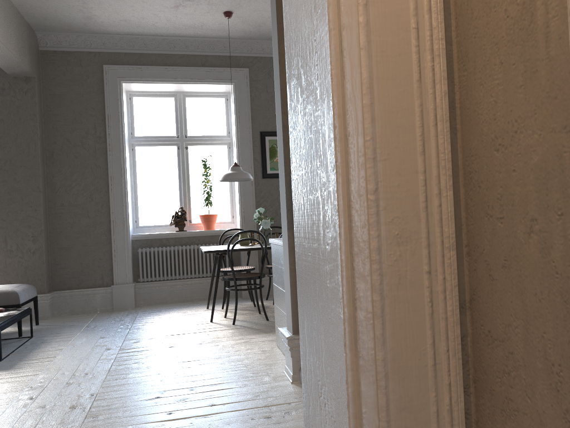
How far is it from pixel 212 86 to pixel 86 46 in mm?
1546

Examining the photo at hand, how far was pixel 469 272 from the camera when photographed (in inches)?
36.7

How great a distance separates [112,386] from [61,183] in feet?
11.5

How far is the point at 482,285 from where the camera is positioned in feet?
2.93

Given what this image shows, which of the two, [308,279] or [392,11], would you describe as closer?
[392,11]

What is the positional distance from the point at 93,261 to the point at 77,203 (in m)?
0.72

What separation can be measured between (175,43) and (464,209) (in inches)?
235

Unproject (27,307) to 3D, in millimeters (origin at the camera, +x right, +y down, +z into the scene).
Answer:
(-2627, 884, 4646)

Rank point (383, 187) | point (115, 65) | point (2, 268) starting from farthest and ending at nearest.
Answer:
point (115, 65), point (2, 268), point (383, 187)

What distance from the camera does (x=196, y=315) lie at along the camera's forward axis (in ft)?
17.8

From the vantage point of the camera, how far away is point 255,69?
21.1ft

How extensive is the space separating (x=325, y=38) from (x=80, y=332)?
188 inches

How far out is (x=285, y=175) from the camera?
307 cm

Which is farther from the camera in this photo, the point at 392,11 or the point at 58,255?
the point at 58,255

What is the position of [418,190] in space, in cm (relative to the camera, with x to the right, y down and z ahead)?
(20, -4, 88)

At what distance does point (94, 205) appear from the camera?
5945 millimetres

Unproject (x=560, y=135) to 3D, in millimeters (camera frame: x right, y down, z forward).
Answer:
(357, -111, 692)

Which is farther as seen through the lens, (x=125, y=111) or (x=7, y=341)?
(x=125, y=111)

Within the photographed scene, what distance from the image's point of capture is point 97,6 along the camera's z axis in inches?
202

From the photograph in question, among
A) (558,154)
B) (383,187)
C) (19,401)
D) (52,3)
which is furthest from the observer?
(52,3)

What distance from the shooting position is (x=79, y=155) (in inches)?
233

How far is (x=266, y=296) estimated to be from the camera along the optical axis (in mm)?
6403

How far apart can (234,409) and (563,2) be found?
8.23 feet
